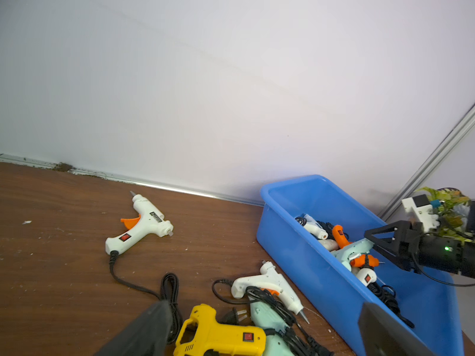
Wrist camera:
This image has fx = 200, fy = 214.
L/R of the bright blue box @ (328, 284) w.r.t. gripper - Right.
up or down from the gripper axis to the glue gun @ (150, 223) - Down.
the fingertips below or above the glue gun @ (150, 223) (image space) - Below.
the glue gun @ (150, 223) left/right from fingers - Left 20.5 cm.
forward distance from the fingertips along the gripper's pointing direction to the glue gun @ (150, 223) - 24.7 cm.
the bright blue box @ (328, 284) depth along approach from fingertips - 18.0 cm.
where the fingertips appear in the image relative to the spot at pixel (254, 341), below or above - Above.
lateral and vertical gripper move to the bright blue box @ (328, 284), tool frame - Right 11.9 cm / down 20.3 cm.
